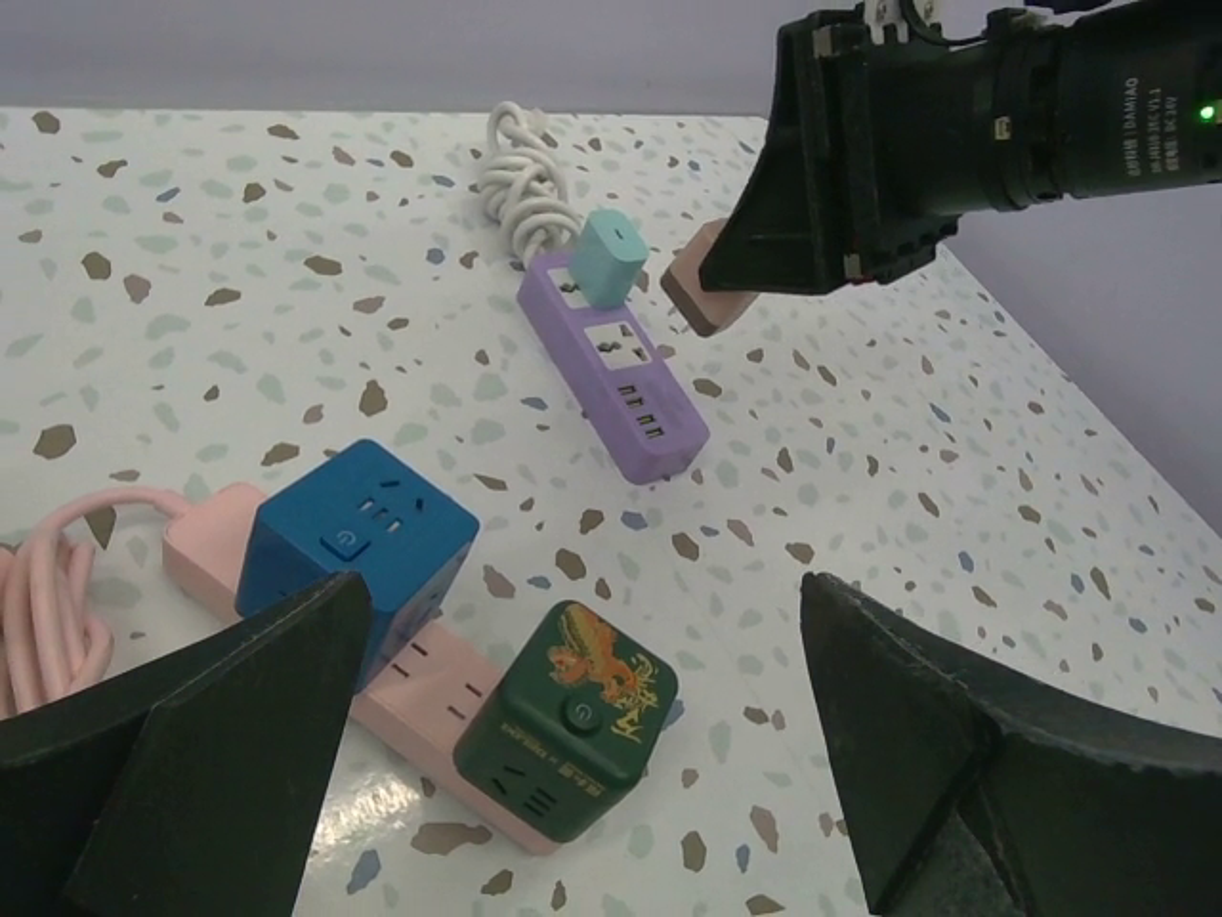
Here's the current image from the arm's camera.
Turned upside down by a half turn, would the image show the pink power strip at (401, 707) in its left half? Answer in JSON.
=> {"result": "no"}
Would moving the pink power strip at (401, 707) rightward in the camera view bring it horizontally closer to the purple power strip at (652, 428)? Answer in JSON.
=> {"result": "yes"}
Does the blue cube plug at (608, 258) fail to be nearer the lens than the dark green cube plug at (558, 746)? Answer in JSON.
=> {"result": "yes"}
